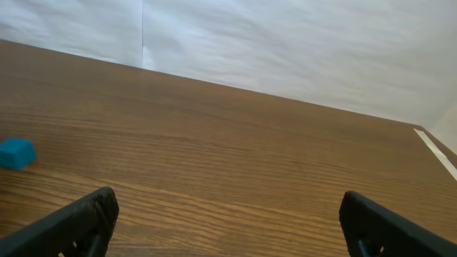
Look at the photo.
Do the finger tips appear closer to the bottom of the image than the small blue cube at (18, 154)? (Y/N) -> Y
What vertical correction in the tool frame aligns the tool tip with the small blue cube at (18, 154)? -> 8.4 cm down
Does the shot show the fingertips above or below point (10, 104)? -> below
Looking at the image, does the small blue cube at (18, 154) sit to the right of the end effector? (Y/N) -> N
